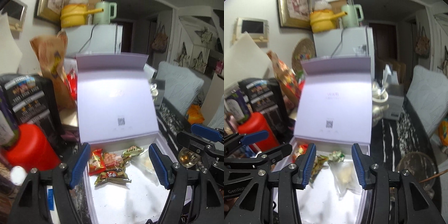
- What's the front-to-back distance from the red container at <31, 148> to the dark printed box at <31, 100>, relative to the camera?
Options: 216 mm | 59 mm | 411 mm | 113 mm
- 59 mm
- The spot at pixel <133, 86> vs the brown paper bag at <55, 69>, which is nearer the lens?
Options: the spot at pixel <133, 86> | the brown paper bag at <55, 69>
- the brown paper bag at <55, 69>
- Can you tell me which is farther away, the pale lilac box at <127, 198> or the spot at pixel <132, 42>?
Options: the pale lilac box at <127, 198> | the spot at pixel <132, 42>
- the spot at pixel <132, 42>
